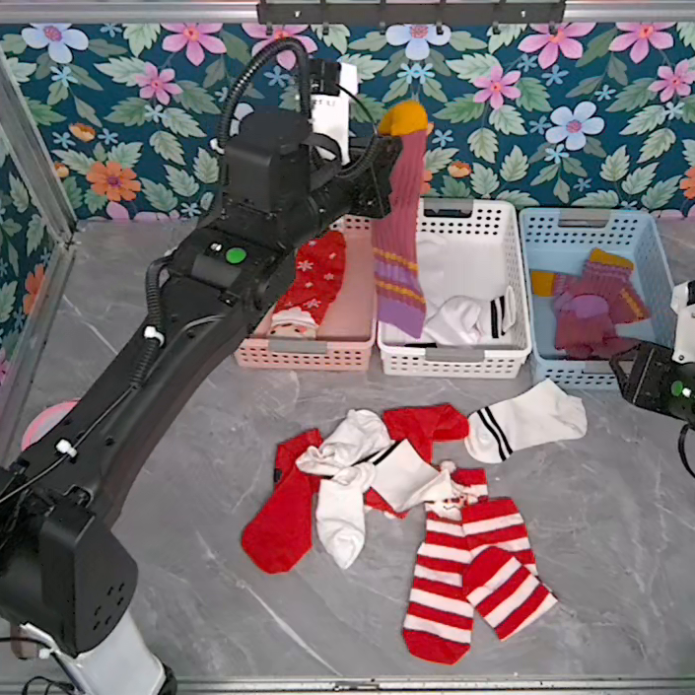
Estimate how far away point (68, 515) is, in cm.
43.2
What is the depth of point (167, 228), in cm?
122.2
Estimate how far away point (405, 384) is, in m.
1.025
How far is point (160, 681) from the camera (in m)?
0.655
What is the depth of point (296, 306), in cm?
108.7
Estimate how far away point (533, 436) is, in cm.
97.3
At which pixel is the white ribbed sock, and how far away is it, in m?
(359, 458), 0.922 m
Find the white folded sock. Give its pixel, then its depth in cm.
(545, 413), 99.1 cm
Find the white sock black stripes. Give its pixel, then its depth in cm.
(502, 309), 107.7 cm
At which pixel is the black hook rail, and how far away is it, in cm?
(441, 12), 93.1 cm
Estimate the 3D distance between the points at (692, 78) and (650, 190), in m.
0.216
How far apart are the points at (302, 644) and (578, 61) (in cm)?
84.8
